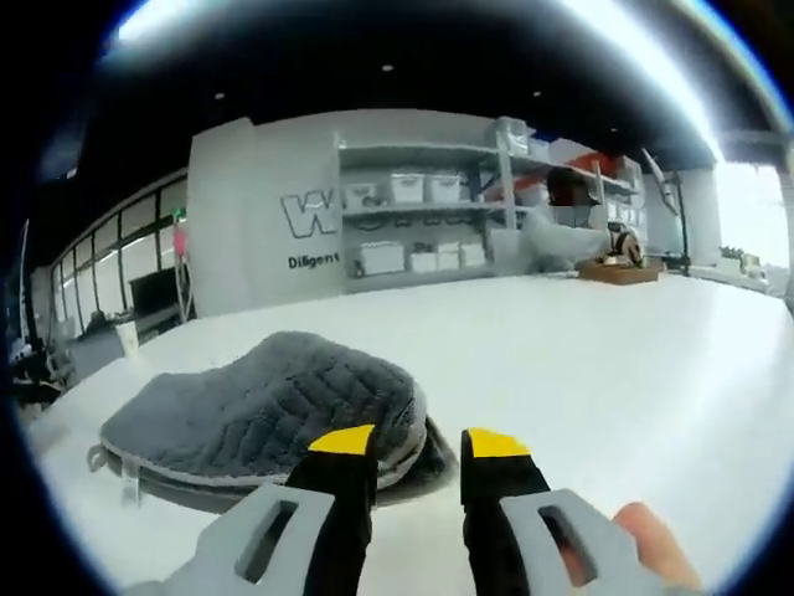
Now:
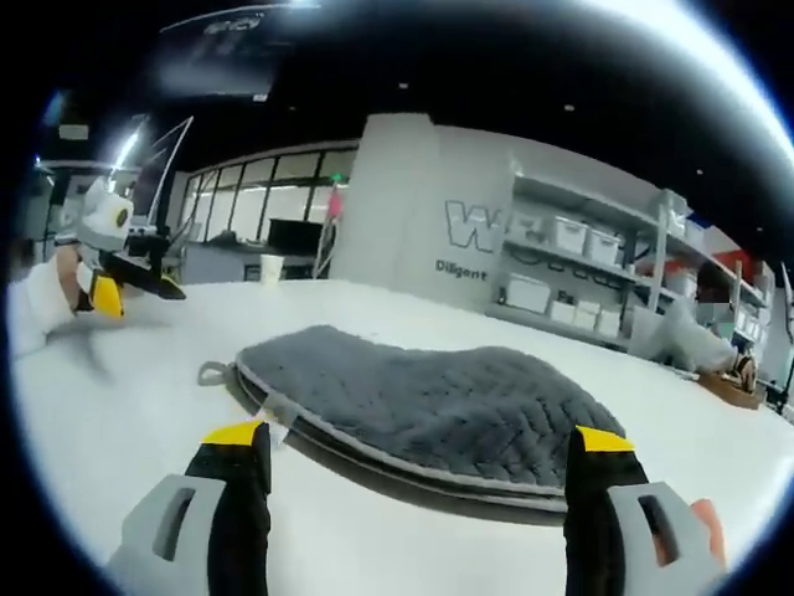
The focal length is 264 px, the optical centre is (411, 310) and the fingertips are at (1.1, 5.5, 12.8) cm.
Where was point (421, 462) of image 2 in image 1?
[209, 474]
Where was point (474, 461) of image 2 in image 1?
[244, 461]
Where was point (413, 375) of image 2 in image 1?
[215, 393]
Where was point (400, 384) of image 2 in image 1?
[206, 405]
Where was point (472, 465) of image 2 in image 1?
[243, 465]
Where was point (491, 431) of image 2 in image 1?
[250, 428]
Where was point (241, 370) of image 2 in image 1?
[104, 444]
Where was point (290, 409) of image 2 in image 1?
[134, 462]
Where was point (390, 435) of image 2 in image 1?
[189, 456]
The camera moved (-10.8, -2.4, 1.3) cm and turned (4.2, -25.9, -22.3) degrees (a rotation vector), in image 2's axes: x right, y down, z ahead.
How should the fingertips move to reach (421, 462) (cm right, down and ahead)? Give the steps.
In image 1: (209, 474)
Lens distortion: too large to triangulate
Depth ≈ 13.8 cm
Right of the camera ≈ 0.6 cm
Down from the camera ≈ 9.1 cm
From the fingertips = (right, down, depth) - fingertips = (0.6, 9.1, 13.8) - (1.1, 5.5, 12.8) = (-0.5, 3.6, 1.0) cm
Is that point where the fingertips would close? no
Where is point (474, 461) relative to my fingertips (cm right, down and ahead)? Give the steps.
In image 1: (244, 461)
Lens distortion: too large to triangulate
Depth ≈ 13.9 cm
Right of the camera ≈ 3.8 cm
Down from the camera ≈ 9.3 cm
From the fingertips = (right, down, depth) - fingertips = (3.8, 9.3, 13.9) - (1.1, 5.5, 12.8) = (2.7, 3.8, 1.1) cm
Is that point where the fingertips would close? no
